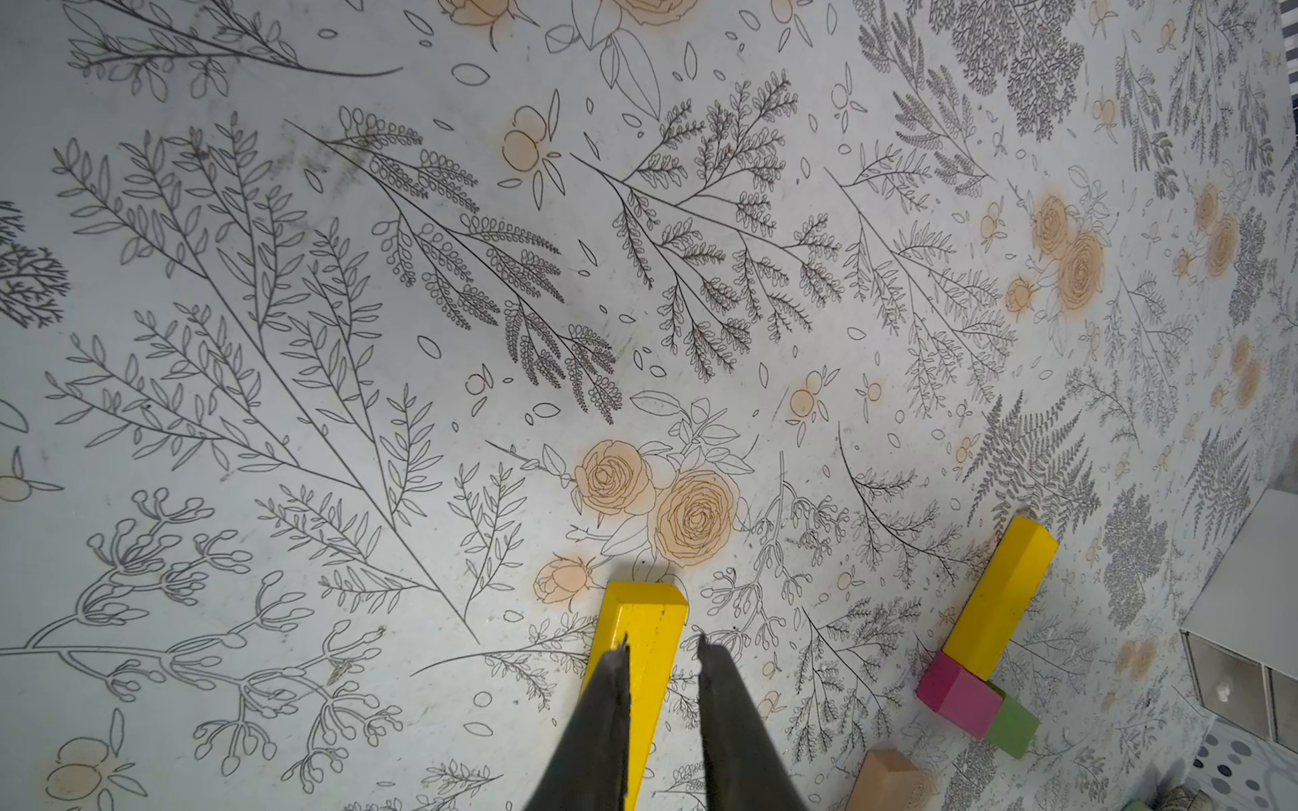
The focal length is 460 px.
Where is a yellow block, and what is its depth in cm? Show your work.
Pixel: (1025, 553)
Edge pixels: (964, 667), (1040, 525)
Size in the image = sqrt((1040 - 964)**2 + (667 - 525)**2) = 161 px
Actual size ~ 9.0 cm
Depth = focal length * actual size / size in the image = 460 * 9.0 / 161 = 25.7 cm
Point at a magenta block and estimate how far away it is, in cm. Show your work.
Pixel: (953, 691)
Edge pixels: (945, 717), (973, 675)
Size in the image = sqrt((973 - 945)**2 + (717 - 675)**2) = 50 px
Actual size ~ 2.9 cm
Depth = focal length * actual size / size in the image = 460 * 2.9 / 50 = 26.7 cm
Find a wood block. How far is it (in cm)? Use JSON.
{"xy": [894, 787], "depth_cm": 27.0}
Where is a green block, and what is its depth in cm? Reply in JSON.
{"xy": [1016, 724], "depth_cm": 30.7}
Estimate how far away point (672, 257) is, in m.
0.163
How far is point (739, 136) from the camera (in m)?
0.164
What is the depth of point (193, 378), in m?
0.117
